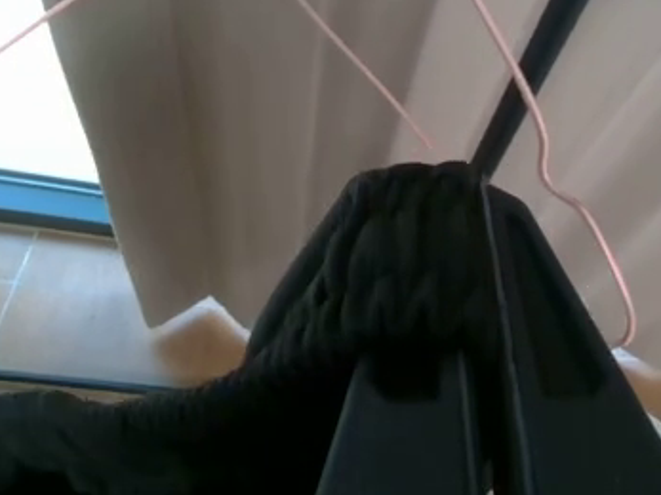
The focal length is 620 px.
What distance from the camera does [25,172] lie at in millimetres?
1424

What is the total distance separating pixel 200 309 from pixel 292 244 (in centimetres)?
35.1

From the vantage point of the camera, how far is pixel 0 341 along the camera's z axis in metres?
1.272

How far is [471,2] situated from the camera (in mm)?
584

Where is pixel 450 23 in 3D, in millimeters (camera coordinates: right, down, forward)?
(120, -225, 599)

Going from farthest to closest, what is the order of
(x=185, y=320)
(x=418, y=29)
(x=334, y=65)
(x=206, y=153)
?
1. (x=185, y=320)
2. (x=206, y=153)
3. (x=334, y=65)
4. (x=418, y=29)

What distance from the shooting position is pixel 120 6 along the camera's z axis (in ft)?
2.244

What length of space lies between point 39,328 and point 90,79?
718mm

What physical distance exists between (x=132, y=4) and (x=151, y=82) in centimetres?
11.5

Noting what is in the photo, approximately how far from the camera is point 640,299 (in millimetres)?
1045

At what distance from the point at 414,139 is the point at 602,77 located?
0.760 feet

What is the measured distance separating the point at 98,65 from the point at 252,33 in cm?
18.6

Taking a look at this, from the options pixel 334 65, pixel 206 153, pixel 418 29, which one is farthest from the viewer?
pixel 206 153

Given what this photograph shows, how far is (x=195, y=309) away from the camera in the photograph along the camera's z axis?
4.431 ft

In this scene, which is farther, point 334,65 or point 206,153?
point 206,153

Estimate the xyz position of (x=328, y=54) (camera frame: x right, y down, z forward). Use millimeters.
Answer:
(-1, -231, 735)

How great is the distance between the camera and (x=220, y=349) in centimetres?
131.1

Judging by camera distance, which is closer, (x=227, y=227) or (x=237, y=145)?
(x=237, y=145)

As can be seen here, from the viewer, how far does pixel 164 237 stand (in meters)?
1.070

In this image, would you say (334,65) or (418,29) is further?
(334,65)

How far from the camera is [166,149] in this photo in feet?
2.953

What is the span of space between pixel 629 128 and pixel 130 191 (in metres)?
0.682

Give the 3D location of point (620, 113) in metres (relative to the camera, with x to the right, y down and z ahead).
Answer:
(0.327, -0.153, 0.656)
